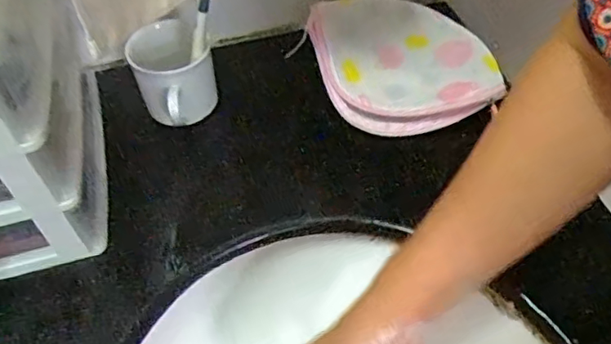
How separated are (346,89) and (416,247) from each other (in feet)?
0.747

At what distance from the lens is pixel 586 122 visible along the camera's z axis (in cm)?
34.8

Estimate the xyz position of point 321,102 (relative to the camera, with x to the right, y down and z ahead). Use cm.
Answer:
(1.7, -7.4, 58.8)

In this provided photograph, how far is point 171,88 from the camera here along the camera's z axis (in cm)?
51.1

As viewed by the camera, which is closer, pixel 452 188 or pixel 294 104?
pixel 452 188

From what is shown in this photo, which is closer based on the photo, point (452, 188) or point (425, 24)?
point (452, 188)

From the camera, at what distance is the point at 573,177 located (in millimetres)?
357

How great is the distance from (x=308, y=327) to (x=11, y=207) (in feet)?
0.939

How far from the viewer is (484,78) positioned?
0.558m

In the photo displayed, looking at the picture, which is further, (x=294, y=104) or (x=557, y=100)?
(x=294, y=104)

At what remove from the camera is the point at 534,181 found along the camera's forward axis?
1.184ft

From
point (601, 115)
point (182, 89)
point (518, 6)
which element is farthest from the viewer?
point (518, 6)

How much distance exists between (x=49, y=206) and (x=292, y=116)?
0.861 ft

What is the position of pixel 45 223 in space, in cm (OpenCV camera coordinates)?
(-19.7, 3.9, 42.1)

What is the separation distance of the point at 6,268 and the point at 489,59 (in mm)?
490

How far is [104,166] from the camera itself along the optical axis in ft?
1.657

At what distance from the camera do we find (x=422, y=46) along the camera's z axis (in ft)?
1.976

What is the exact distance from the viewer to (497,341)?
1.548ft

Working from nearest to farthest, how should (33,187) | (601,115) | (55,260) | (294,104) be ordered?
(601,115) → (33,187) → (55,260) → (294,104)

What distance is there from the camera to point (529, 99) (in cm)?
35.7

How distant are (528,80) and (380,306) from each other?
6.93 inches

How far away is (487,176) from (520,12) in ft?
1.443

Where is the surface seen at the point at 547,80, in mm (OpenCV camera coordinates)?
(153, -58, 351)
